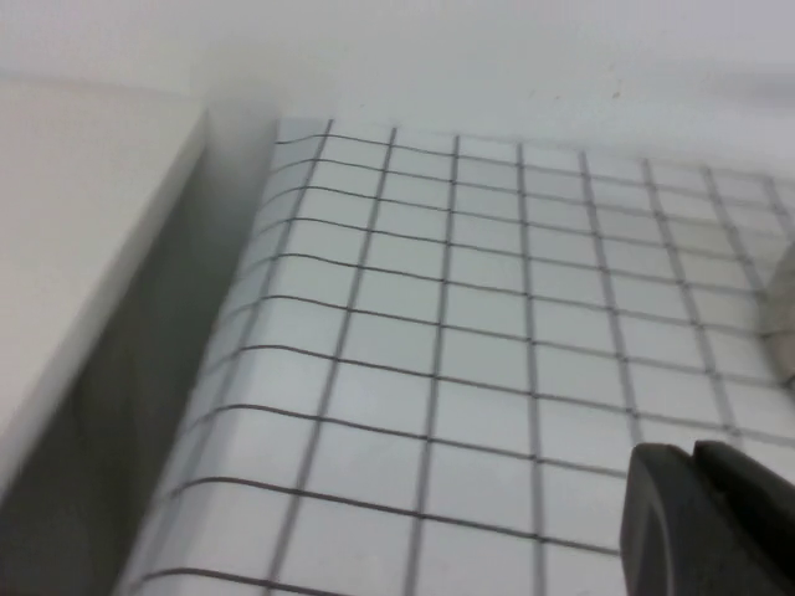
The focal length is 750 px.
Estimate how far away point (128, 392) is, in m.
0.693
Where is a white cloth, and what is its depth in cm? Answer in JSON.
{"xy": [410, 324], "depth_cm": 40.7}
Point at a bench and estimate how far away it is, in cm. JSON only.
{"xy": [473, 374], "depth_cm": 38.3}
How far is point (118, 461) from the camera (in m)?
0.705
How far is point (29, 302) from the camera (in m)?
0.371
